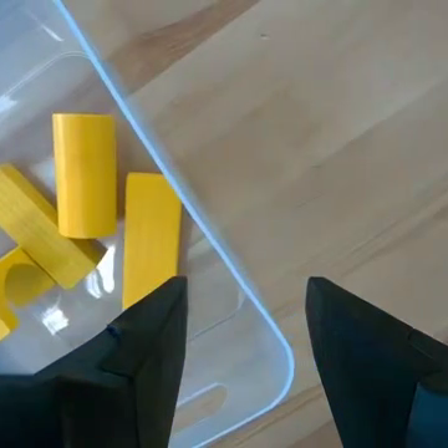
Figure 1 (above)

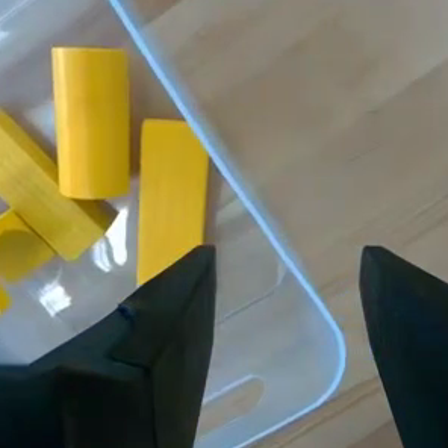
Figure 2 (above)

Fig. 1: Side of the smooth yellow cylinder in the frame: left.
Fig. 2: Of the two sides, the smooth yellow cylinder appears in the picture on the left.
